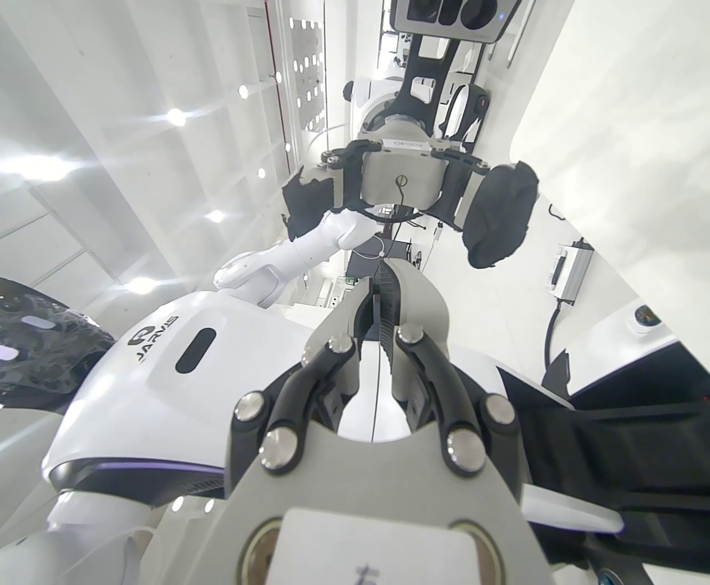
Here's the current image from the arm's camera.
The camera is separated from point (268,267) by 55 centimetres.
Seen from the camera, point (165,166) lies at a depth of 411 centimetres.
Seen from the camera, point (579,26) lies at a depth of 41 centimetres.
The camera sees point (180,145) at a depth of 428 centimetres.
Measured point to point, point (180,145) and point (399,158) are 574 centimetres apart.
